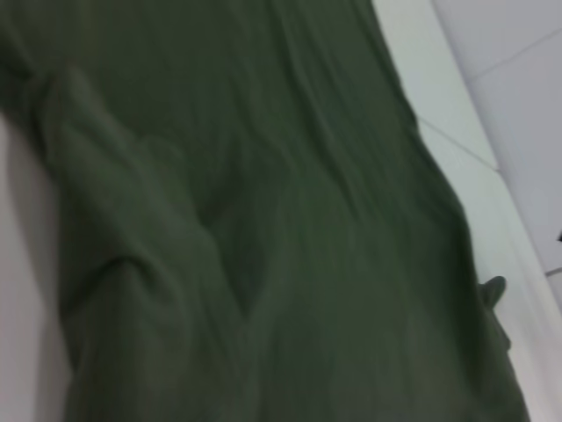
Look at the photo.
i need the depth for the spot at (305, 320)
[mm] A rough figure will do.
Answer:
309
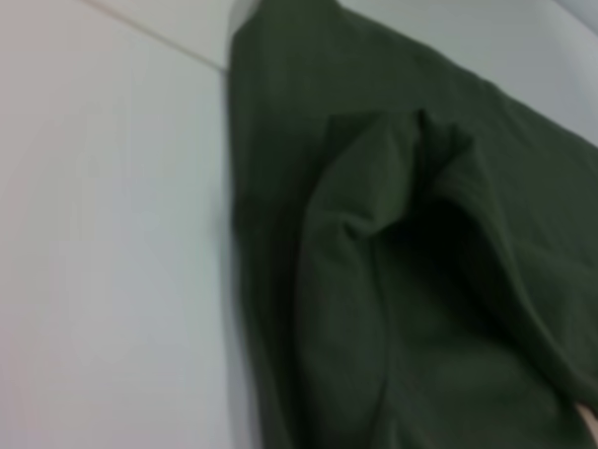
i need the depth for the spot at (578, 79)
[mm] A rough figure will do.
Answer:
704
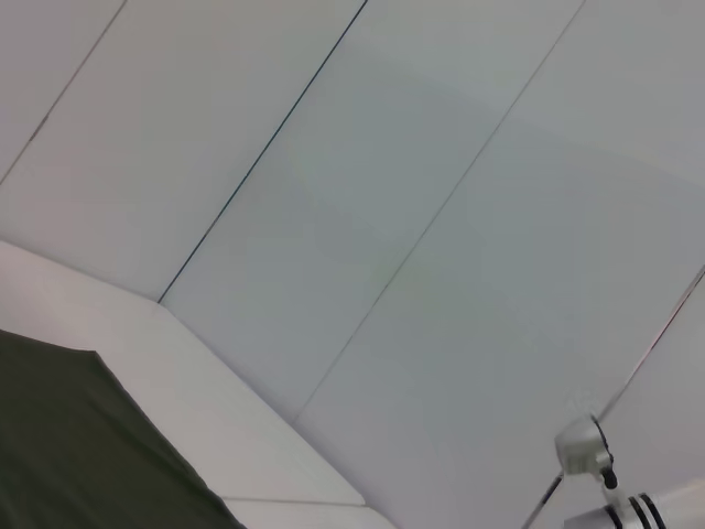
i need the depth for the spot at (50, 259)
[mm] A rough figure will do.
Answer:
1089
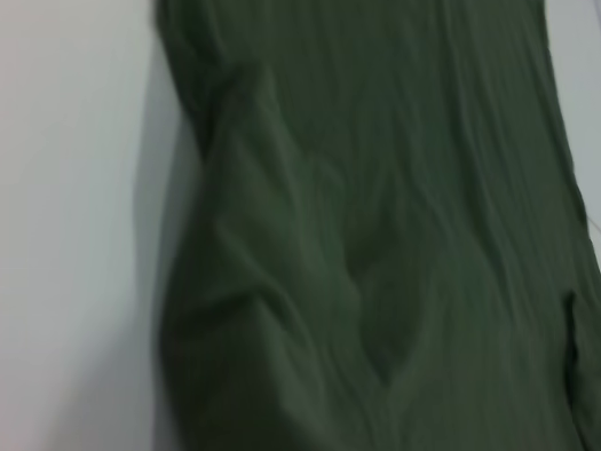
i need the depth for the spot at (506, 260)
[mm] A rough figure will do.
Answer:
448
